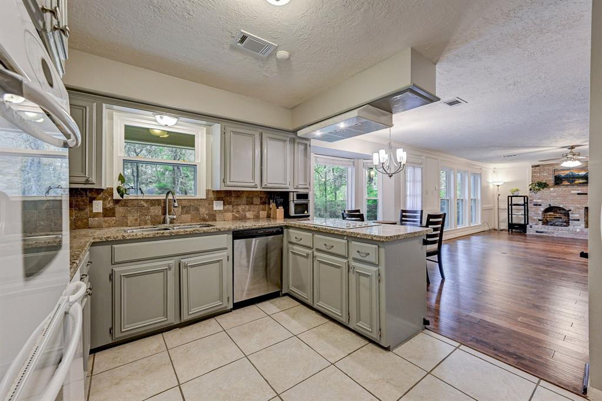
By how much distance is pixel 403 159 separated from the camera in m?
3.99

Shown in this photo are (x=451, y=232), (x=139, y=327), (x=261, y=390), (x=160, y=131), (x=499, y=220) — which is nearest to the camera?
(x=261, y=390)

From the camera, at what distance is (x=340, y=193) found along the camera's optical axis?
213 inches

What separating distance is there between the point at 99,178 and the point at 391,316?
2781 millimetres

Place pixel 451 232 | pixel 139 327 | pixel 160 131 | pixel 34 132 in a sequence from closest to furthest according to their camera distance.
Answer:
1. pixel 34 132
2. pixel 139 327
3. pixel 160 131
4. pixel 451 232

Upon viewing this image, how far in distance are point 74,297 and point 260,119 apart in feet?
9.38

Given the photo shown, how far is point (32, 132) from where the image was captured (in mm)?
503

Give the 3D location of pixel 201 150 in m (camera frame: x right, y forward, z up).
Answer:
(-1.24, 3.22, 0.62)

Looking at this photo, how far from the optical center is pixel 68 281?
0.91m

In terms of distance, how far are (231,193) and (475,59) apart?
2.99m

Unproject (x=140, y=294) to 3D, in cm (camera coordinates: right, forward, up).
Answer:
(-137, 221, -81)

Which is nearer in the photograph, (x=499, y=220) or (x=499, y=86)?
(x=499, y=86)

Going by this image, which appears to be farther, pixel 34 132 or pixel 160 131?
pixel 160 131

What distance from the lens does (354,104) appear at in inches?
106

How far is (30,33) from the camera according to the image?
1.75 ft

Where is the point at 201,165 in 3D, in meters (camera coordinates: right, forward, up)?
(-1.24, 3.22, 0.44)

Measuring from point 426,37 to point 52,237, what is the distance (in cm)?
257

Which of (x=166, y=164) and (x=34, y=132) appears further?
(x=166, y=164)

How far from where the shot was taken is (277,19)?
1858 mm

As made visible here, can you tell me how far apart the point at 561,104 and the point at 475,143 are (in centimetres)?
240

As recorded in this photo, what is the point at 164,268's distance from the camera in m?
2.31

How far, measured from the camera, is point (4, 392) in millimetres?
384

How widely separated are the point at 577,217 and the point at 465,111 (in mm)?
7846
